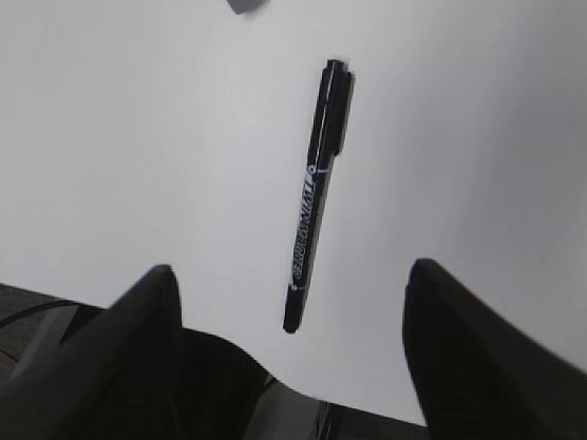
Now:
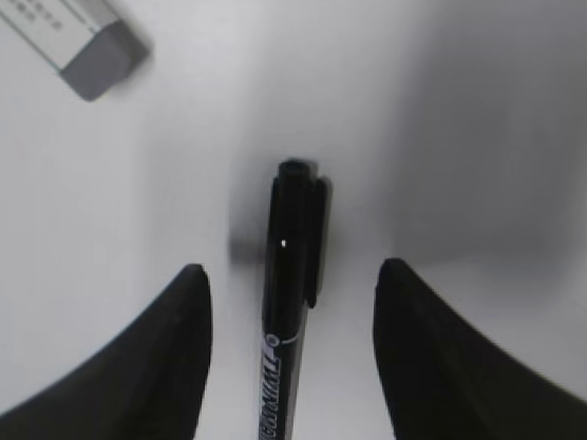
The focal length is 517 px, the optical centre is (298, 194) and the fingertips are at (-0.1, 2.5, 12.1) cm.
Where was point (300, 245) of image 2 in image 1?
[333, 111]
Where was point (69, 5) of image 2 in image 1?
out of view
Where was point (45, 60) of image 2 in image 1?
out of view
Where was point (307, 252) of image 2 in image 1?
[337, 115]
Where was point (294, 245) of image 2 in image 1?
[330, 107]
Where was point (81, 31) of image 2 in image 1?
out of view
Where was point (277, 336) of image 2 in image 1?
[315, 166]
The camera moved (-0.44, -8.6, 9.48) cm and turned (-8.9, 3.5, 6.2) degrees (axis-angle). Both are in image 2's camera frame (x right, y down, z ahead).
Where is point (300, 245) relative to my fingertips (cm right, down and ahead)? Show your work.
Same point in image 1: (333, 111)
Lens distortion: small
With the camera's turn undone = (333, 111) rotated by (8.9, -3.5, -6.2) degrees = (288, 24)
Disparity in y = 24 - 245 = -221 px
Pixels from centre = 24 - 194 = -170 px
Depth = (focal length * move down - pixels from centre * move ahead) / disparity = (517 * (-8.6) - (-170) * 9.48) / (-221) = (-4446.2 - (-1611.6)) / (-221) = -2834.6 / (-221) = 12.8 cm
Right of the camera = (x - centre x) * depth / focal length = (300 - 298) * 12.8 / 517 = 0.0 cm
Down from the camera = (y - centre y) * depth / focal length = (245 - 194) * 12.8 / 517 = 1.3 cm
From the fingertips = (right, down, depth) - fingertips = (0.0, 1.3, 12.8) - (-0.1, 2.5, 12.1) = (0.1, -1.2, 0.7) cm
Between the fingers? maybe
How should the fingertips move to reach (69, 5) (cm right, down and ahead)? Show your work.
Same point in image 1: out of view, so can't triangulate
Depth: about 10.1 cm
Right of the camera = (x - centre x) * depth / focal length = (69 - 298) * 10.1 / 517 = -4.5 cm
Down from the camera = (y - centre y) * depth / focal length = (5 - 194) * 10.1 / 517 = -3.7 cm
From the fingertips = (right, down, depth) - fingertips = (-4.5, -3.7, 10.1) - (-0.1, 2.5, 12.1) = (-4.4, -6.2, -2.0) cm
Between the fingers? no
